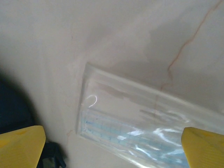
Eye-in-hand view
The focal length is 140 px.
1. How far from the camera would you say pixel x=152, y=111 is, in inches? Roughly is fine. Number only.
5
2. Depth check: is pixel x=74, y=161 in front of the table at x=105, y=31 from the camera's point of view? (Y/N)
N
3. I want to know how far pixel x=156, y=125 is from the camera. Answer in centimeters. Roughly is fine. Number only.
13
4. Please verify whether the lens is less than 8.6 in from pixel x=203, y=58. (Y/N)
Y
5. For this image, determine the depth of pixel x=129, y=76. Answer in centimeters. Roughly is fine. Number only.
12
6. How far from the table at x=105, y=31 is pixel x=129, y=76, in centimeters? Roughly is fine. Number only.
4
